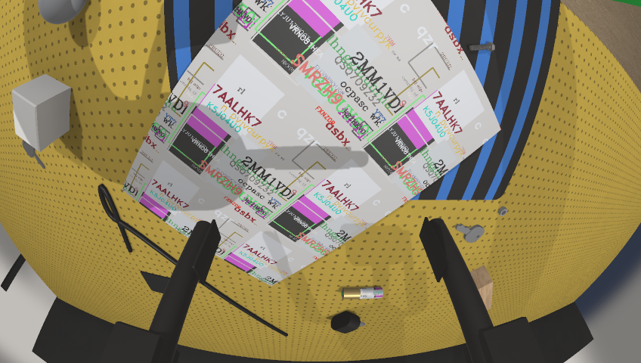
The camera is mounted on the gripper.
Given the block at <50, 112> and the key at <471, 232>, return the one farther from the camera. key
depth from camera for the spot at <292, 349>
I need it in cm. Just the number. 42.8
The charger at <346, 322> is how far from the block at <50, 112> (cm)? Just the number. 41.3
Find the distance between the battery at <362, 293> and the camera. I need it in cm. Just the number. 28.3
